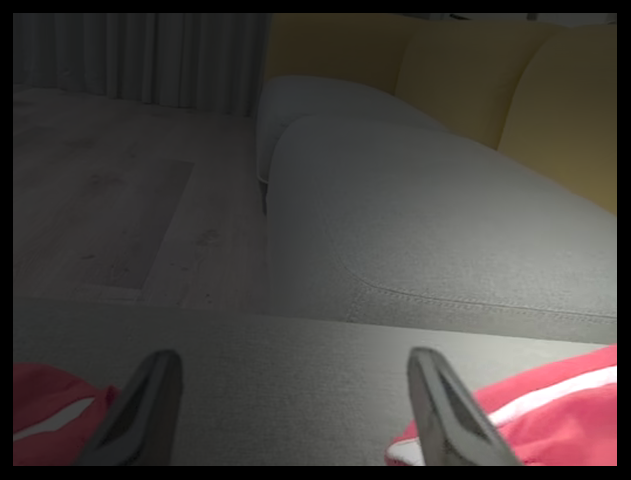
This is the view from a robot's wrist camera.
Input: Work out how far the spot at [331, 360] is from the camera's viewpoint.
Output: 34 cm
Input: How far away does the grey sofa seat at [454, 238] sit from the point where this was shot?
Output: 67 cm
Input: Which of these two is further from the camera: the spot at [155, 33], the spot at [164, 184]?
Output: The spot at [155, 33]
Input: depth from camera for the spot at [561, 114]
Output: 137 cm
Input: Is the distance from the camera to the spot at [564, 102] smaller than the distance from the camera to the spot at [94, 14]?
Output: Yep
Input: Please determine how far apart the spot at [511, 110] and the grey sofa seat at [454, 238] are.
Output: 107 cm
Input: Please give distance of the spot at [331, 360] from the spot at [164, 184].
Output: 170 cm
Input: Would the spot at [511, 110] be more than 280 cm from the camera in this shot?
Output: Nope
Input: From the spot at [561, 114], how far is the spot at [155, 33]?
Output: 265 cm
